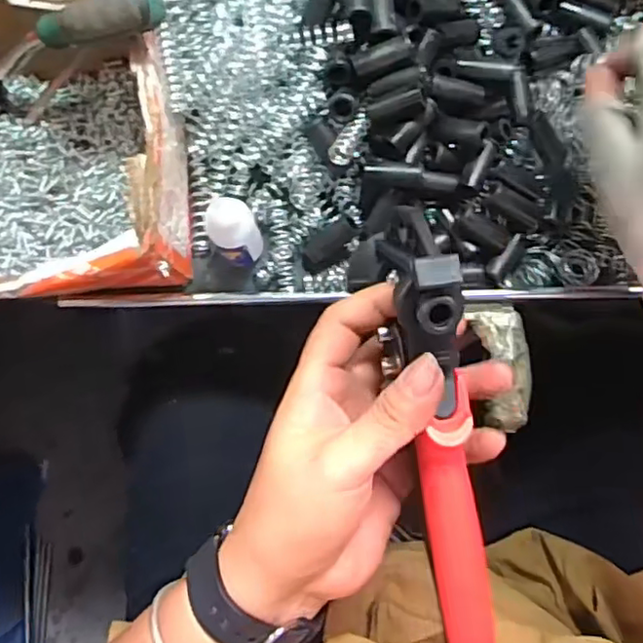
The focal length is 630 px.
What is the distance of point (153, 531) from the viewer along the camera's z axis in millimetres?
488

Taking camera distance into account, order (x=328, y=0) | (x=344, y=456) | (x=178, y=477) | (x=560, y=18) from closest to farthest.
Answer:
(x=344, y=456) → (x=328, y=0) → (x=560, y=18) → (x=178, y=477)

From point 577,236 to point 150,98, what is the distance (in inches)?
9.98

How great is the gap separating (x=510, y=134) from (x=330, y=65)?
0.11 m

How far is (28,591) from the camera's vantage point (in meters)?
0.90

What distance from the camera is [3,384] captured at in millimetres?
982

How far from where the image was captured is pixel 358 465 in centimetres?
24.8

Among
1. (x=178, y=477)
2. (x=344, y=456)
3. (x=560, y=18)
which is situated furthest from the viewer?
(x=178, y=477)

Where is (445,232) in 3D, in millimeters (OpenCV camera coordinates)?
(75, -53, 372)

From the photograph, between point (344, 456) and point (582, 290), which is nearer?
point (344, 456)

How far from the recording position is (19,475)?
87.6cm

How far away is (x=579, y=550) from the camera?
46.9cm

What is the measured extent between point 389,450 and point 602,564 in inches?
12.62

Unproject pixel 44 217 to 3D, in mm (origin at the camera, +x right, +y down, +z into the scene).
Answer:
(-154, -58, 370)

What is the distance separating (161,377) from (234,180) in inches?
7.48

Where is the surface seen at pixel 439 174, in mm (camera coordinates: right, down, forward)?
(71, -87, 369)

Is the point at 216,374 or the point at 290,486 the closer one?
the point at 290,486

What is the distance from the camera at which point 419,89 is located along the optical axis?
1.114 ft

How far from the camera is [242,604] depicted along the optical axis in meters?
0.27

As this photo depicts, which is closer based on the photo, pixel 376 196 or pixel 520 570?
pixel 376 196

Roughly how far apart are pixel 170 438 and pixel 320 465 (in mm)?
266

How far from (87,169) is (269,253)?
0.12m

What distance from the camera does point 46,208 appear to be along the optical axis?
0.37m
